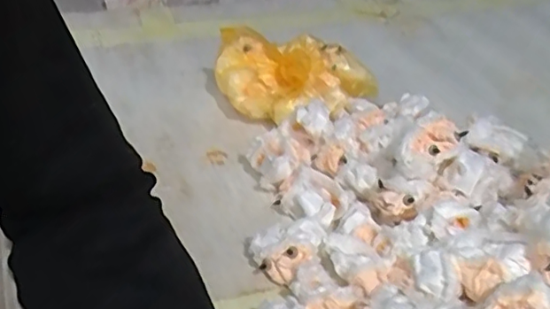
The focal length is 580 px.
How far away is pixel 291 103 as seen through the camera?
56.8 centimetres

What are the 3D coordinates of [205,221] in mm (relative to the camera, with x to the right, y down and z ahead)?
(-58, 56, 486)

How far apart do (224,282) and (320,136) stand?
6.92 inches

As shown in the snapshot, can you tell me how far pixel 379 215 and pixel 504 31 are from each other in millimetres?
465

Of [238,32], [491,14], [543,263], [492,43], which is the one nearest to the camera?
[543,263]

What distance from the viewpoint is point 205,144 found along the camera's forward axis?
56.9 centimetres

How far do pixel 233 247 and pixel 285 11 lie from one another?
543 millimetres

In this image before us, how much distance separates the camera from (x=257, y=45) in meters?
0.592

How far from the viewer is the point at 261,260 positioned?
17.33 inches

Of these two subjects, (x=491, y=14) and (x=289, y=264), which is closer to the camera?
(x=289, y=264)

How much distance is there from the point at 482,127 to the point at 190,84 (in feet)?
1.024

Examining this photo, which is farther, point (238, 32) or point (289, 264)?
point (238, 32)

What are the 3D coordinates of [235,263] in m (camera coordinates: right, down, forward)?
(-0.031, 0.085, 0.454)

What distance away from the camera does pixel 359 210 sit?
477 mm

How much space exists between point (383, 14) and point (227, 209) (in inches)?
17.19

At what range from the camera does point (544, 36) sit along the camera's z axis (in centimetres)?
79.6

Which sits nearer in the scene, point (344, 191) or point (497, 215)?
point (497, 215)

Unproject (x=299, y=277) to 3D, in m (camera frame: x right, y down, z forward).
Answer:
(0.018, 0.088, 0.418)

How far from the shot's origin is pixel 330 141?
0.534 metres

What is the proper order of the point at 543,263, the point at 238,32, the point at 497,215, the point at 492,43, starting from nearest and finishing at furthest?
the point at 543,263, the point at 497,215, the point at 238,32, the point at 492,43

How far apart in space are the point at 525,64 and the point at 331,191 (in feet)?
1.285

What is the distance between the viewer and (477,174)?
46.2 centimetres

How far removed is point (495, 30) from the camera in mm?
807
